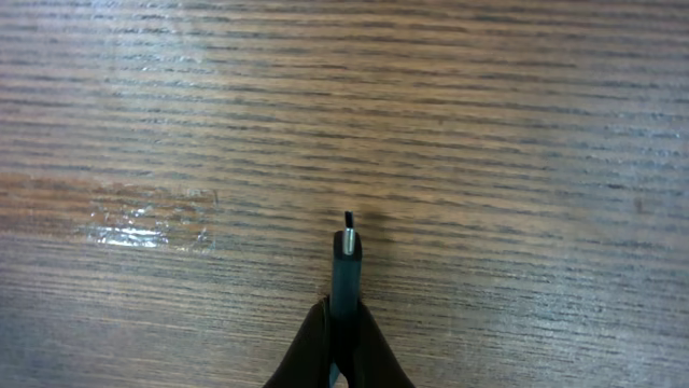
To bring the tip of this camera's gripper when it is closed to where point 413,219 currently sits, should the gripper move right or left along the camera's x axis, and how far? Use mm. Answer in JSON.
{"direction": "right", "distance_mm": 18}

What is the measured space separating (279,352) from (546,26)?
0.347 feet

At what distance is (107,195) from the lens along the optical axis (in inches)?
3.55

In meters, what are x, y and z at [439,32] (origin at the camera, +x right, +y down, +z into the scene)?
(0.020, -0.033, 0.072)

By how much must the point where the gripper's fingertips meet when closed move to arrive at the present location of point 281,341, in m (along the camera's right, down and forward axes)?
(-0.017, 0.008, 0.006)

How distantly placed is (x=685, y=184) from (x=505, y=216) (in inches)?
1.54

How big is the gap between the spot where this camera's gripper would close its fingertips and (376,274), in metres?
0.02

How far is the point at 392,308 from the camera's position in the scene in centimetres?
9.4

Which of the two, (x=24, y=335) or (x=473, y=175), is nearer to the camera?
(x=473, y=175)

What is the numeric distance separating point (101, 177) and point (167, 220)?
19 mm

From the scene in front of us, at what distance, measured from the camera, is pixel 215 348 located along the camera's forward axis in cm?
10.4

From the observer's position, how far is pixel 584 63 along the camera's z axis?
0.07 m

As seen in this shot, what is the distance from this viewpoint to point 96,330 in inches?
4.15

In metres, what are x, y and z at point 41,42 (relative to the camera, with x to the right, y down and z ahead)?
(-0.068, -0.034, 0.079)

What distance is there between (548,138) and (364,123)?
4.1cm

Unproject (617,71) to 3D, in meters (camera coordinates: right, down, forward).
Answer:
(0.057, -0.025, 0.072)

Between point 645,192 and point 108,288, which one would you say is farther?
point 108,288

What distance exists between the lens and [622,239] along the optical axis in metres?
0.08

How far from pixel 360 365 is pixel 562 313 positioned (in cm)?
6.2

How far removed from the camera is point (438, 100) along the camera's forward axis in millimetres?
76

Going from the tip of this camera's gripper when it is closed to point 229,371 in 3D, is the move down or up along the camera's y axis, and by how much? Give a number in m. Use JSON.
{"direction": "down", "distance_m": 0.020}

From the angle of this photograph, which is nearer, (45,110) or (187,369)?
(45,110)

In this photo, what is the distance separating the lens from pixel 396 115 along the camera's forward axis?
0.08m

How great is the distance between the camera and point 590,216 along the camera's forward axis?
8.2 centimetres

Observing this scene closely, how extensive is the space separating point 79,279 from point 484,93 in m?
0.12
